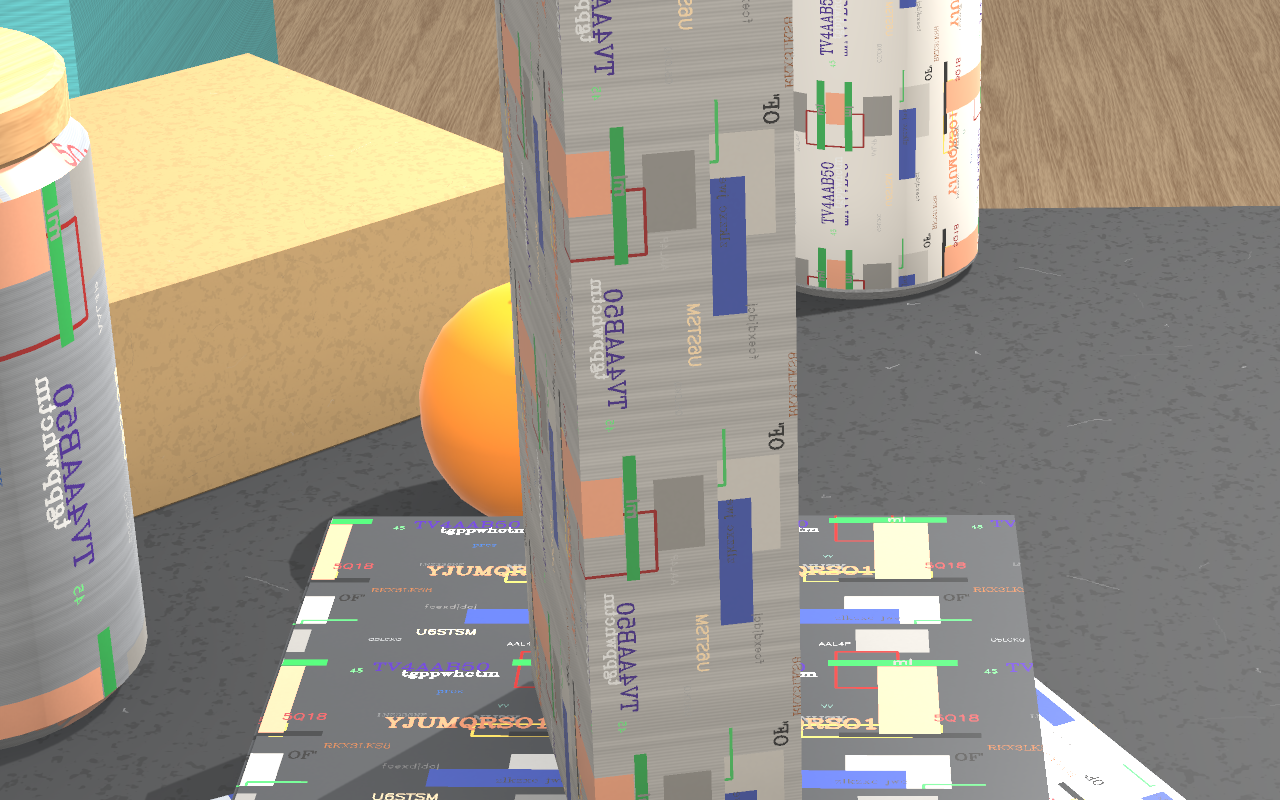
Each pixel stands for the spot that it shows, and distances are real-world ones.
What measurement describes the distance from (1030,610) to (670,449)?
0.26 metres

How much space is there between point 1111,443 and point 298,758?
31.5 centimetres

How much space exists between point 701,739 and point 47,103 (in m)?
0.23

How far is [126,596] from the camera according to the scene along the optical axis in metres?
0.69

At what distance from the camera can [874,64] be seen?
0.88m

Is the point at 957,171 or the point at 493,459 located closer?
the point at 493,459

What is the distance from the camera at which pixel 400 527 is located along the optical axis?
2.173ft

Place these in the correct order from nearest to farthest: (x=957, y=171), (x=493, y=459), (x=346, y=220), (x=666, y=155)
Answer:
1. (x=666, y=155)
2. (x=493, y=459)
3. (x=346, y=220)
4. (x=957, y=171)

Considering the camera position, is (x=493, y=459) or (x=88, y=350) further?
(x=493, y=459)

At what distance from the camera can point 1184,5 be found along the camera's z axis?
331.0cm

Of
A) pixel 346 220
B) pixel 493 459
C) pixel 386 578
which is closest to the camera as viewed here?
pixel 386 578

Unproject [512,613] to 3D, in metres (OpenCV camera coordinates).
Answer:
(-0.027, 0.045, 0.623)

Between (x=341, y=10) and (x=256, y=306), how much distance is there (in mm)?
2654

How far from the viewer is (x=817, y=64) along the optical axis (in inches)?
34.62

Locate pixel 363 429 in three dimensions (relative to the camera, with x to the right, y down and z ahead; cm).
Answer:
(-7.8, 0.8, 83.0)

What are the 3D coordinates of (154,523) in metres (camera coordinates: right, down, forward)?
(-0.130, 0.033, 0.785)

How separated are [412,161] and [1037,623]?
0.24m

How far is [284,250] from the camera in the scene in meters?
0.79

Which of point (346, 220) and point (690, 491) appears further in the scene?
point (346, 220)

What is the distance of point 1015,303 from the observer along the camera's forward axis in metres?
0.91

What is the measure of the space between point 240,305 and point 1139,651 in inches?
10.13

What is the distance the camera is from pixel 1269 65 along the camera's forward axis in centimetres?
310.4

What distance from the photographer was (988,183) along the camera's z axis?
110.44 inches
